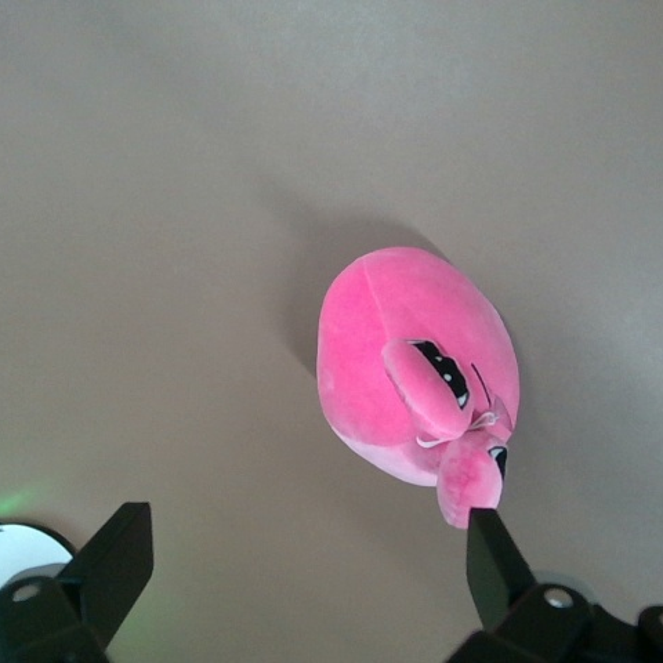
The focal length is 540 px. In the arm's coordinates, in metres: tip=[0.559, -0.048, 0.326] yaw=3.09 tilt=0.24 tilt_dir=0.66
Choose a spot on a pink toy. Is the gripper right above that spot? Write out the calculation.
Pink toy: pixel (417, 366)
Spot straight below the gripper: (378, 370)
Error right in the image: about 0.026 m
Error up in the image: about 0.016 m
Image right, in the arm's axes = (cos(yaw), sin(yaw)) = (cos(3.09), sin(3.09)) = (-0.999, 0.052)
Image up, in the arm's axes = (-sin(yaw), cos(yaw)) = (-0.052, -0.999)
Move = error right * image right + error up * image up = 0.026 * (-0.999, 0.052) + 0.016 * (-0.052, -0.999) = (-0.027, -0.015) m
New position = tip + move = (0.559, -0.048) + (-0.027, -0.015) = (0.532, -0.063) m
Distance to move = sqrt((-0.027)^2 + (-0.015)^2) = 0.031 m
Lined up (within 0.02 m)? 0.031 >= 0.02, so no
